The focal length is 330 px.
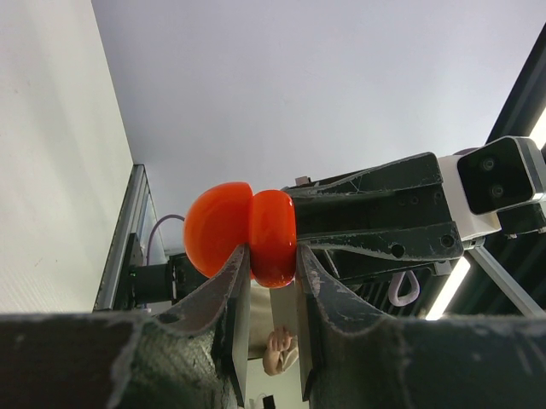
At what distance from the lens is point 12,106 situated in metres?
0.272

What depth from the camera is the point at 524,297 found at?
2.779 ft

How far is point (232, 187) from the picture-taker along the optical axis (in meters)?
0.149

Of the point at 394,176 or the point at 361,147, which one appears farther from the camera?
the point at 361,147

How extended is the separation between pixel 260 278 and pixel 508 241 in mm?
2309

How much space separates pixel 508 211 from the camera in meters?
0.204

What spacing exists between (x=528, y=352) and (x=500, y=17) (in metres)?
0.903

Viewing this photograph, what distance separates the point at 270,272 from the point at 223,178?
27.55 inches

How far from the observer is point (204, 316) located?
7.2 centimetres

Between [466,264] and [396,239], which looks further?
[466,264]

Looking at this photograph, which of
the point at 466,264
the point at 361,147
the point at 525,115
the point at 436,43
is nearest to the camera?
the point at 436,43

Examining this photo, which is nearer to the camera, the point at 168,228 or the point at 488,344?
the point at 488,344

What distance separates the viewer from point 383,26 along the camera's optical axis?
663 millimetres

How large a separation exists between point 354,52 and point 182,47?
34.5 cm

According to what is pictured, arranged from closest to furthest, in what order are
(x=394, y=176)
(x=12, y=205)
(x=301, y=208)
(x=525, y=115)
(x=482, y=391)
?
1. (x=482, y=391)
2. (x=301, y=208)
3. (x=394, y=176)
4. (x=12, y=205)
5. (x=525, y=115)

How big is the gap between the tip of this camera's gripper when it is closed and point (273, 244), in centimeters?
1.8

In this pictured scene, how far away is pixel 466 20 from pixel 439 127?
248 millimetres

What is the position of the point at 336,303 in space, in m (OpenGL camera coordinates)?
(0.014, -0.025, -0.082)

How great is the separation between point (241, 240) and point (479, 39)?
0.826m

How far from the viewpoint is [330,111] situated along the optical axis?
0.759 m

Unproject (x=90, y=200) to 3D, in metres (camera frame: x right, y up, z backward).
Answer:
(-0.243, 0.004, -0.425)

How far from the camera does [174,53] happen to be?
61.8 cm

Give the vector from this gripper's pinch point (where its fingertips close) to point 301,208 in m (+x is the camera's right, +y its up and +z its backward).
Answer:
(0.015, 0.017, -0.027)

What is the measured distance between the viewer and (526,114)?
181.1cm

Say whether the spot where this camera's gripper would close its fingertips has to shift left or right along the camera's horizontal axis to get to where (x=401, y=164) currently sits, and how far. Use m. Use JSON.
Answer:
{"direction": "right", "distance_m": 0.077}

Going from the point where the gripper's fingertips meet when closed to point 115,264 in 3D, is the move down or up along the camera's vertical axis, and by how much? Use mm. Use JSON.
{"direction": "down", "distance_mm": 69}

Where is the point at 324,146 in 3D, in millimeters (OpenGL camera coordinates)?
(113, 139, -817)
